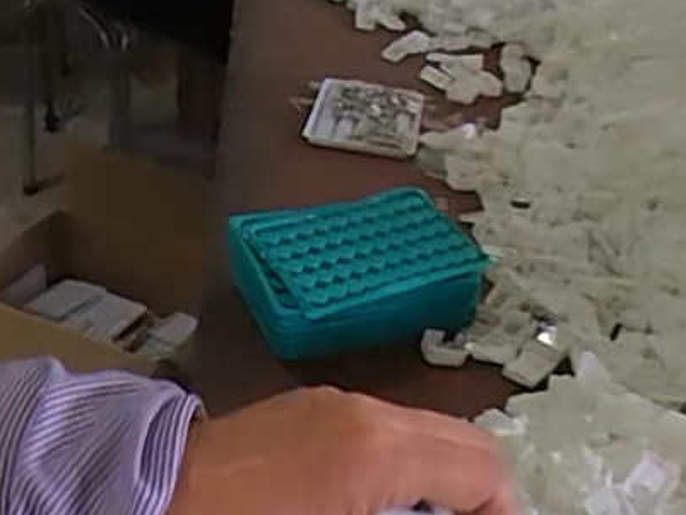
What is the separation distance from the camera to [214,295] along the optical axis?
163.1 cm

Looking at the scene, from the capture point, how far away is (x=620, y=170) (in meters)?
0.751

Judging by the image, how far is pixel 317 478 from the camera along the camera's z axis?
0.316 metres

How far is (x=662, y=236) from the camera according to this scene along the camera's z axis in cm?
69.1

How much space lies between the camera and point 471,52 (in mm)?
1057

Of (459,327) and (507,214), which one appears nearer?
(459,327)

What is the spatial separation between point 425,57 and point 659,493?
2.241 ft

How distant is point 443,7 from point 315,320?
29.09 inches

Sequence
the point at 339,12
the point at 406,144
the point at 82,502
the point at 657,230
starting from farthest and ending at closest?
the point at 339,12 → the point at 406,144 → the point at 657,230 → the point at 82,502

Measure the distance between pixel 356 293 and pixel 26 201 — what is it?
6.063ft

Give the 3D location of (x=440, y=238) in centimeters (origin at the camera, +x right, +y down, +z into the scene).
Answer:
(6.1, -1.2, 61.5)

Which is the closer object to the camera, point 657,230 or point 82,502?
point 82,502

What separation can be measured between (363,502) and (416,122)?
0.612 metres

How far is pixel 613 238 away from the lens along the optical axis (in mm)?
707

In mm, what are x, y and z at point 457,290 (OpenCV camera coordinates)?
(70, 20, 603)

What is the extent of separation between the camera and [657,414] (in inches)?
19.18

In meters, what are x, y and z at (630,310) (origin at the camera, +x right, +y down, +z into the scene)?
(0.190, 0.035, 0.652)

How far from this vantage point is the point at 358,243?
1.984 feet

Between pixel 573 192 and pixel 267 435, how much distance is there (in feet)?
1.637

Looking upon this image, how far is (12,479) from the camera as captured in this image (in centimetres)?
32.0

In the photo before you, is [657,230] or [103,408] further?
[657,230]

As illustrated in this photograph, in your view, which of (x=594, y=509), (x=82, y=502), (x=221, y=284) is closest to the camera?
(x=82, y=502)

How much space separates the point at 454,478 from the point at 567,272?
0.359m
